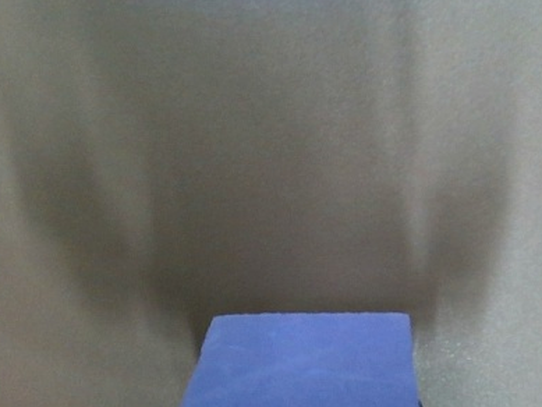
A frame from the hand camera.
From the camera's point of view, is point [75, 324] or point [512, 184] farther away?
point [75, 324]
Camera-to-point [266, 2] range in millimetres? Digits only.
149
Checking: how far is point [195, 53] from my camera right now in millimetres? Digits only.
155
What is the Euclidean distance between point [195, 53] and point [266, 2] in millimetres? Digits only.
24
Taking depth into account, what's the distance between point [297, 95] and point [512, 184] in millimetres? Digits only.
66
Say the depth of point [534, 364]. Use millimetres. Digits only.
158
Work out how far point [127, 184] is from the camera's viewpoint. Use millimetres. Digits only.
168
